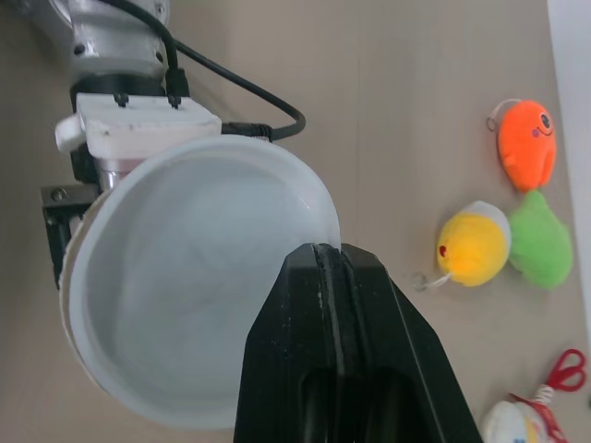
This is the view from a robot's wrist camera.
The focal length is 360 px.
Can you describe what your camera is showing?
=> Your black gripper is in front of a round white dish-like object next to another robotic arm, with small colourful plush toys and an item with red handles on the right of a plain beige-grey surface.
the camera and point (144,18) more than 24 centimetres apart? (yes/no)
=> no
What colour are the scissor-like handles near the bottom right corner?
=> Red
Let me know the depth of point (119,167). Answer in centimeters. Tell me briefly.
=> Its depth is about 12.9 centimetres.
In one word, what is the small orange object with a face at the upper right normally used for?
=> Playing
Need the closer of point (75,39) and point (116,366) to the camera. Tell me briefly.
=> I'd say point (116,366).
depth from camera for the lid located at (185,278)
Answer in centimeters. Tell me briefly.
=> About 10.3 centimetres.
